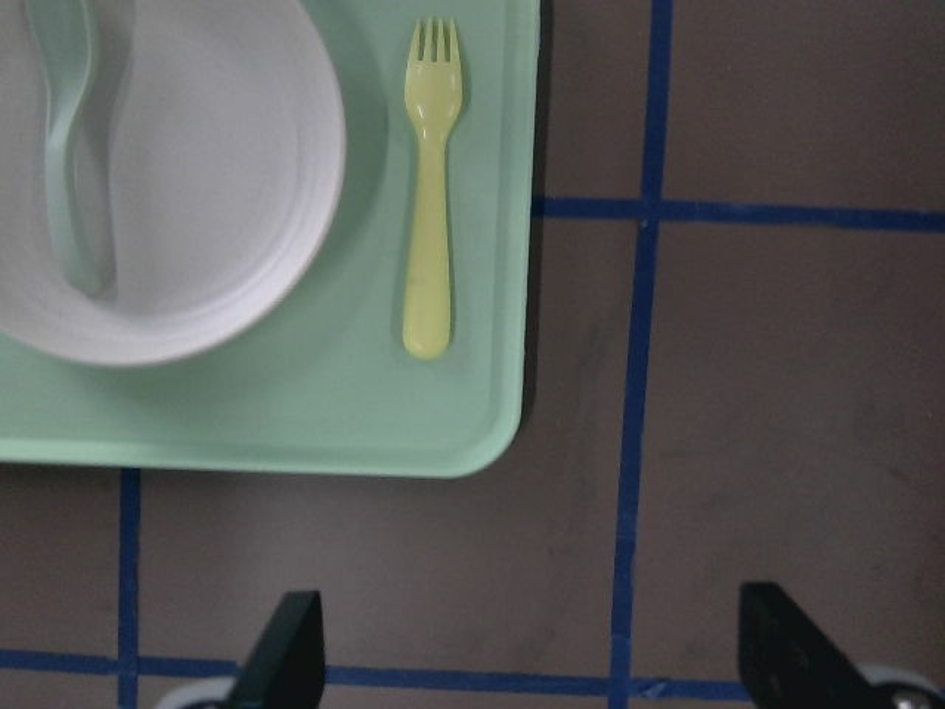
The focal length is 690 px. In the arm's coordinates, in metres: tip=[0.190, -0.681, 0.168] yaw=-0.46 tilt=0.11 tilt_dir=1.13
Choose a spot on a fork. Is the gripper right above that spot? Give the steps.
Fork: pixel (434, 70)
Going straight down, the gripper lands at: (505, 478)
Offset right in the image ≈ -0.027 m
Offset up in the image ≈ 0.191 m
Image right, in the arm's axes = (cos(yaw), sin(yaw)) = (cos(-0.46), sin(-0.46)) = (0.896, -0.444)
Image up, in the arm's axes = (-sin(yaw), cos(yaw)) = (0.444, 0.896)
Move = offset right * image right + offset up * image up = -0.027 * (0.896, -0.444) + 0.191 * (0.444, 0.896) = (0.061, 0.183) m
Goal = tip + move = (0.190, -0.681) + (0.061, 0.183) = (0.251, -0.498) m
Length of the move = sqrt(0.061^2 + 0.183^2) = 0.193 m
Lined up (within 0.02 m)? 0.193 >= 0.02, so no
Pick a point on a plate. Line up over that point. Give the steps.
Plate: pixel (214, 132)
Going straight down, the gripper lands at: (505, 478)
Offset right in the image ≈ -0.130 m
Offset up in the image ≈ 0.166 m
Image right, in the arm's axes = (cos(yaw), sin(yaw)) = (cos(-0.46), sin(-0.46)) = (0.896, -0.444)
Image up, in the arm's axes = (-sin(yaw), cos(yaw)) = (0.444, 0.896)
Move = offset right * image right + offset up * image up = -0.130 * (0.896, -0.444) + 0.166 * (0.444, 0.896) = (-0.043, 0.206) m
Goal = tip + move = (0.190, -0.681) + (-0.043, 0.206) = (0.147, -0.475) m
Length of the move = sqrt((-0.043)^2 + 0.206^2) = 0.210 m
Lined up before the move (within 0.02 m)? 0.210 >= 0.02, so no
